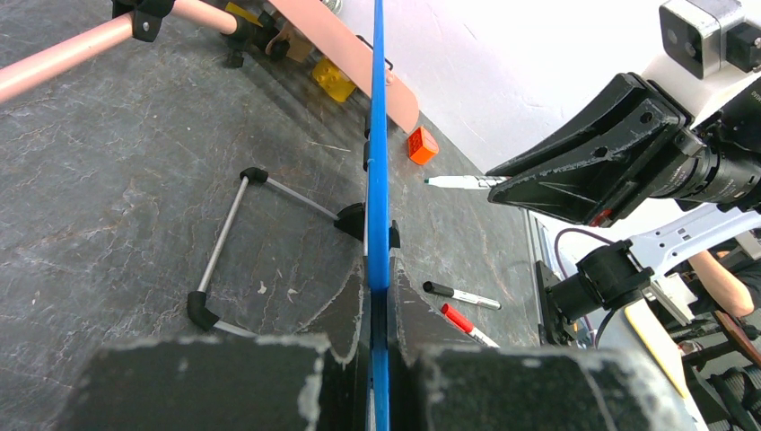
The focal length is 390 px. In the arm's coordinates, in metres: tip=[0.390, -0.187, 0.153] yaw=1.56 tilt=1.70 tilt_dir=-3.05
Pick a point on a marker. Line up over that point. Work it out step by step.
Marker: at (432, 287)
Where the gripper would land: (232, 399)
Gap right in the image ≈ 0.178 m
Gap up in the image ≈ 0.170 m
Image right, in the arm's axes = (cos(yaw), sin(yaw)) = (cos(1.56), sin(1.56)) = (0.011, 1.000)
Image up, in the arm's axes = (-sin(yaw), cos(yaw)) = (-1.000, 0.011)
Move = gap right × image right + gap up × image up = 0.178 × (0.011, 1.000) + 0.170 × (-1.000, 0.011) = (-0.168, 0.180) m
Goal = tip + move = (0.390, -0.187) + (-0.168, 0.180) = (0.222, -0.007) m
Distance to move = √((-0.168)² + 0.180²) = 0.246 m
Already lined up (within 0.02 m)? 0.246 ≥ 0.02, so no
